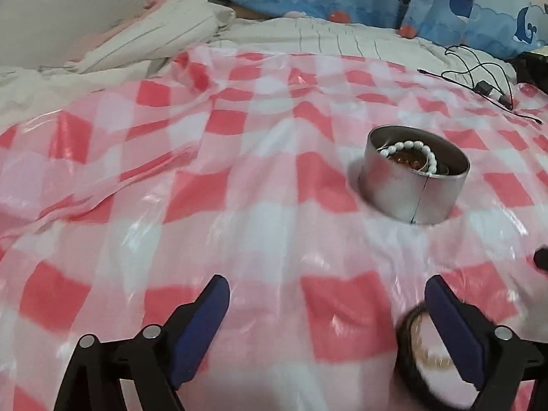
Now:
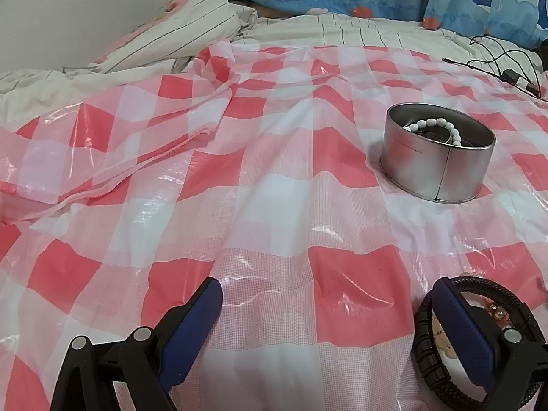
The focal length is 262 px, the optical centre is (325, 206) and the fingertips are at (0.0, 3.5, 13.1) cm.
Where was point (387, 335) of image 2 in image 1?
[374, 352]
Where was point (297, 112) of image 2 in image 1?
[279, 134]
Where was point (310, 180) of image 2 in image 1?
[296, 208]
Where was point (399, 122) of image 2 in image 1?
[377, 144]
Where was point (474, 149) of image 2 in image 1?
[450, 177]
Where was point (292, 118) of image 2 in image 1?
[275, 140]
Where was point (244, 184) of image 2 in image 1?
[231, 209]
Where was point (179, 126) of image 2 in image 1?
[161, 142]
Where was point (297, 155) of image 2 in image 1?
[281, 181]
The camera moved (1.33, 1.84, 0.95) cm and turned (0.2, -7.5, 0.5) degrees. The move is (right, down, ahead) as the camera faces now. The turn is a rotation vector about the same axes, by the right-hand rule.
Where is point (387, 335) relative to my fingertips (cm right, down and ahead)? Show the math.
Match in image 1: (374, 352)
Lens distortion: large, but it mostly cancels out here
With the camera's turn undone = (374, 352) rotated by (-0.2, 7.5, -0.5) degrees = (412, 358)
Shift in x = 412 - 387 = 25 px
Pixels from centre = 412 - 325 = 87 px
Depth = (focal length * move right - pixels from centre * move ahead) / shift = (262 * 1.33 - 87 * 0.95) / 25 = (348.46 - 82.65) / 25 = 265.81 / 25 = 10.6 cm
Right of the camera: about 2.8 cm
Down from the camera: about 5.8 cm
From the fingertips = (right, down, depth) - fingertips = (2.8, 5.8, 10.6) - (0.0, 3.5, 13.1) = (2.8, 2.3, -2.5) cm
Is that point where the fingertips would close? maybe
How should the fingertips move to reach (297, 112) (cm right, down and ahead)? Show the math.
Match in image 1: (279, 134)
Lens distortion: too large to triangulate
Depth: about 22.7 cm
Right of the camera: about -2.6 cm
Down from the camera: about -8.6 cm
From the fingertips = (right, down, depth) - fingertips = (-2.6, -8.6, 22.7) - (0.0, 3.5, 13.1) = (-2.6, -12.1, 9.6) cm
Is that point where the fingertips would close? no
